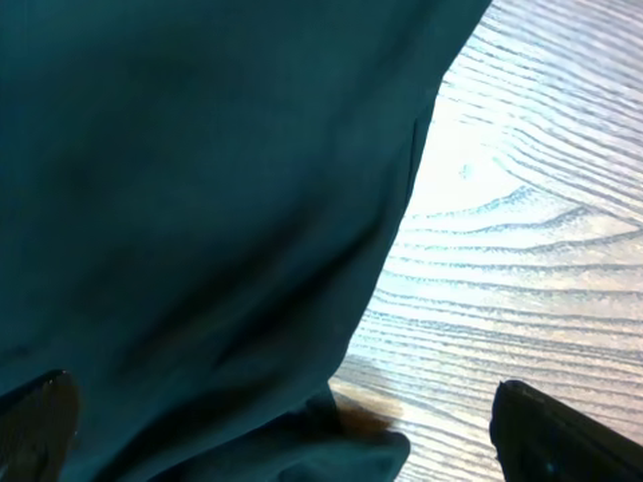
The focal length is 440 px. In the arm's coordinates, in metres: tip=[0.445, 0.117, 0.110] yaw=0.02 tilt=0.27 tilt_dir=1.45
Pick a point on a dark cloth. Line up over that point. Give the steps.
Dark cloth: pixel (130, 206)
Spot straight below the gripper: (276, 271)
Gap right in the image ≈ -0.064 m
Gap up in the image ≈ 0.029 m
Image right, in the arm's axes = (cos(yaw), sin(yaw)) = (cos(0.02), sin(0.02)) = (1.000, 0.020)
Image up, in the arm's axes = (-sin(yaw), cos(yaw)) = (-0.020, 1.000)
Move = gap right × image right + gap up × image up = -0.064 × (1.000, 0.020) + 0.029 × (-0.020, 1.000) = (-0.065, 0.028) m
Goal = tip + move = (0.445, 0.117) + (-0.065, 0.028) = (0.380, 0.145) m
Distance to move = √((-0.065)² + 0.028²) = 0.071 m
Already lined up (within 0.02 m)? 0.071 ≥ 0.02, so no
